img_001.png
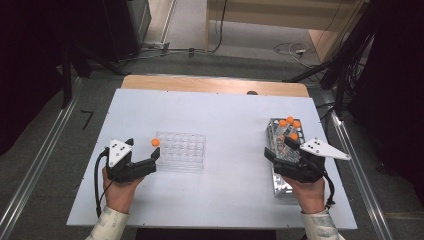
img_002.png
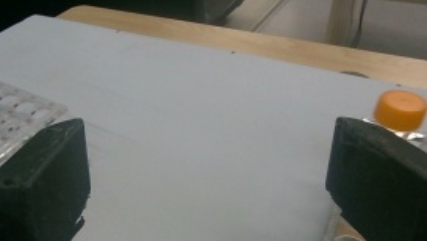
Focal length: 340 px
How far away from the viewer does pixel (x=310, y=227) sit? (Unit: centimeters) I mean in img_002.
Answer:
Around 26.2 cm
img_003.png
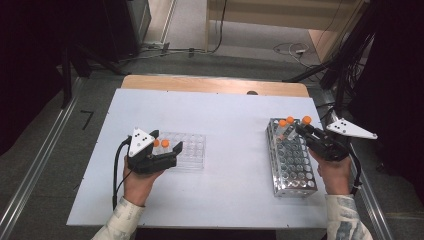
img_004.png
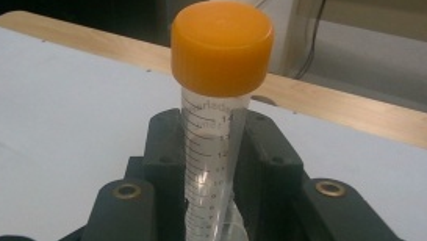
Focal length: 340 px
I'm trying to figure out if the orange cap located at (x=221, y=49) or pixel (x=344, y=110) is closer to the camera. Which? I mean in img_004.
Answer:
The orange cap located at (x=221, y=49)
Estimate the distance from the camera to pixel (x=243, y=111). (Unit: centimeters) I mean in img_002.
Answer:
Around 37.5 cm
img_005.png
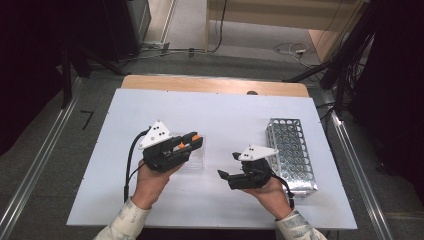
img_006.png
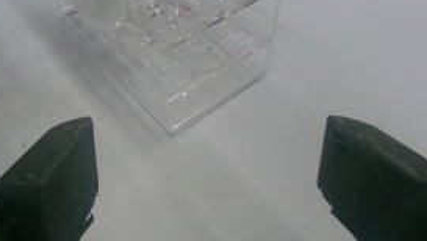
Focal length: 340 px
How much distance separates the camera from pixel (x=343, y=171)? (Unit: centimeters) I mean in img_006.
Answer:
Around 9.4 cm
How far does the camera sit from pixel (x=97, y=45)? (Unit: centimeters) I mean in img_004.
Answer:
Around 56.1 cm
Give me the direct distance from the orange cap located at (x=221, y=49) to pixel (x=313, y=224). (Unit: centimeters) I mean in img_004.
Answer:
Around 3.8 cm
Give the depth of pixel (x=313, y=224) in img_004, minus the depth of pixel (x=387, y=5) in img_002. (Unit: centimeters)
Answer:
-213.5 cm
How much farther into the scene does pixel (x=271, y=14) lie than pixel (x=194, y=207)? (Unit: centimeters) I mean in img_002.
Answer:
Around 195.4 cm
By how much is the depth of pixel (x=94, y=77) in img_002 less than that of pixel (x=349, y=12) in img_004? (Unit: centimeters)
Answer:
98.5 cm
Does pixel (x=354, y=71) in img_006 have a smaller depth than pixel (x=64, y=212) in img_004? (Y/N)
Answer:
Y
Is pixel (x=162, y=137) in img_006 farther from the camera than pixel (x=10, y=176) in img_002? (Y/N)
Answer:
Y
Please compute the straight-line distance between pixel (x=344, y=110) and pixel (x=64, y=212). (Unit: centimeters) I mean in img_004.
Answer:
Around 35.1 cm
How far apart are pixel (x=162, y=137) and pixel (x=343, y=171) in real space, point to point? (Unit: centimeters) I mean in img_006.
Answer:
Around 13.3 cm
